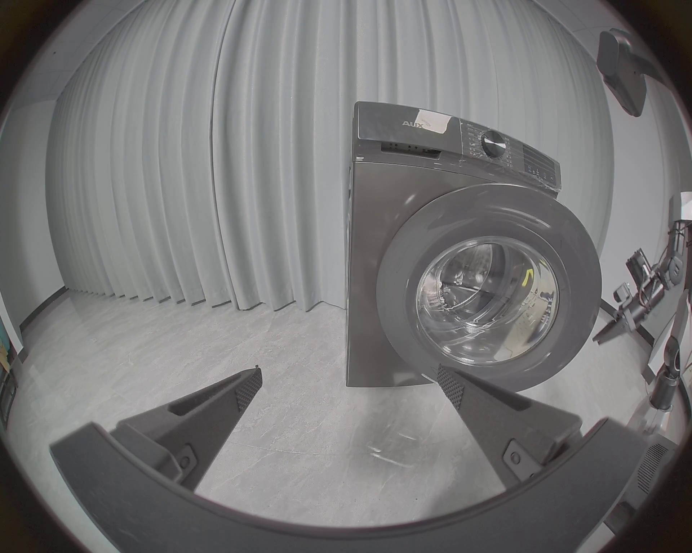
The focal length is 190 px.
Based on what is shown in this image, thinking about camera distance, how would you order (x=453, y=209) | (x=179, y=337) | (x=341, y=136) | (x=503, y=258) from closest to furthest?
(x=453, y=209)
(x=503, y=258)
(x=341, y=136)
(x=179, y=337)

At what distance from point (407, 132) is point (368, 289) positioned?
346 mm

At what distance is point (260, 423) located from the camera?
492 millimetres

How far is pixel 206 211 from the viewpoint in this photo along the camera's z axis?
2.664 feet

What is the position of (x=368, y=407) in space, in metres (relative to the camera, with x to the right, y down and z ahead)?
(0.082, 0.463, 0.571)

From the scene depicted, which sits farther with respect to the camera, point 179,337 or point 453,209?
point 179,337

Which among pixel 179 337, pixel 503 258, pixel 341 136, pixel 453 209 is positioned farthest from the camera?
pixel 179 337

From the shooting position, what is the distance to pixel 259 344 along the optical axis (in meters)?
0.82

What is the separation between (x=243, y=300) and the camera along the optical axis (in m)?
1.01

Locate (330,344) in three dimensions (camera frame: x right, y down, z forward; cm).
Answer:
(-7.1, 32.5, 85.0)

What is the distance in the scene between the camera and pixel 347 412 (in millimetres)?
555

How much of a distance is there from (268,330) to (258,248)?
1.404 ft

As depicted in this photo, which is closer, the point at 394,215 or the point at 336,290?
the point at 394,215

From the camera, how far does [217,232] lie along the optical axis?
825 mm

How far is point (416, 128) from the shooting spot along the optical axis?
0.28m

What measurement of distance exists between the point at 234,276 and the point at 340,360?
703mm

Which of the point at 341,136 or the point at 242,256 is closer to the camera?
the point at 341,136

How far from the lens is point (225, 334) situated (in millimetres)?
858

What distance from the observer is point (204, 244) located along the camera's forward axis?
87.6 cm

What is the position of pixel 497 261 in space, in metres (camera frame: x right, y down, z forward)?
(0.430, -0.039, 0.438)

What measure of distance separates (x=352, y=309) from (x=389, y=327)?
10.6 centimetres

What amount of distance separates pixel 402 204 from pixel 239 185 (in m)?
0.82

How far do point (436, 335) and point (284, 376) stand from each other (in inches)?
23.04
